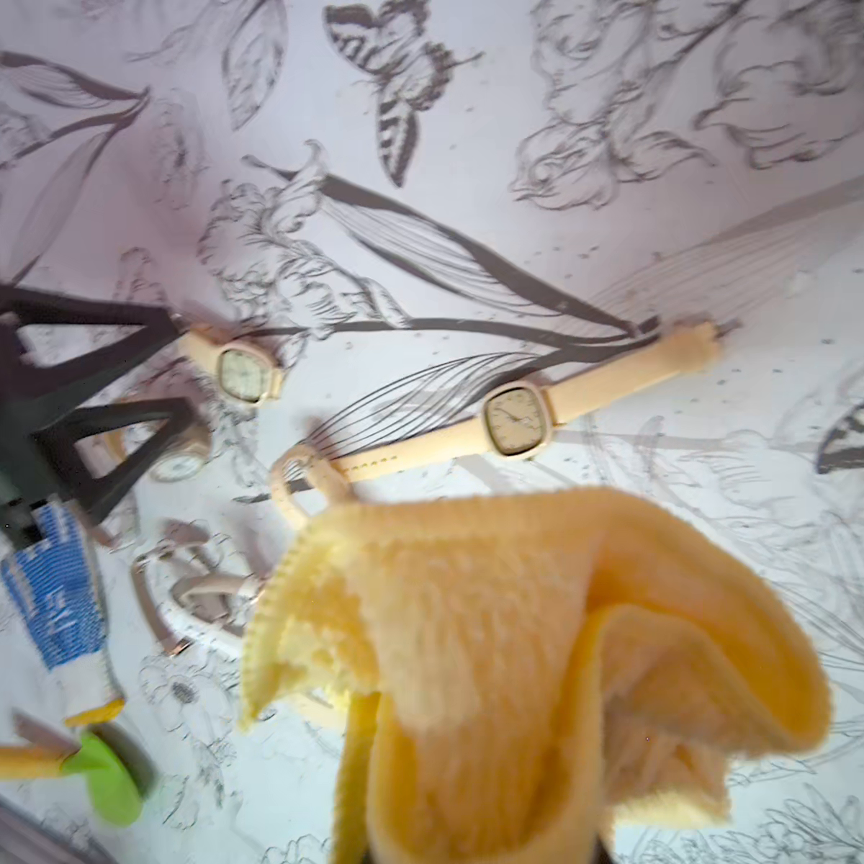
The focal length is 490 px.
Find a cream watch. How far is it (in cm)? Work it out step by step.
Pixel: (526, 409)
Edge pixels: (342, 476), (716, 357)
Size in pixels = √((716 − 342)² + (476 − 357)²) = 392 px
Actual size ≈ 19.7 cm
Distance = focal length × actual size / size in pixels = 490 × 19.7 / 392 = 24.6 cm
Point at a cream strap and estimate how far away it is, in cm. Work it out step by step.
Pixel: (690, 349)
Edge pixels: (548, 405), (716, 338)
Size in pixels = √((716 − 548)² + (405 − 338)²) = 181 px
Actual size ≈ 7.3 cm
Distance = focal length × actual size / size in pixels = 490 × 7.3 / 181 = 19.8 cm
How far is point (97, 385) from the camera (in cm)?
21.1
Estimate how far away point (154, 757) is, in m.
0.382
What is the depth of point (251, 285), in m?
0.292
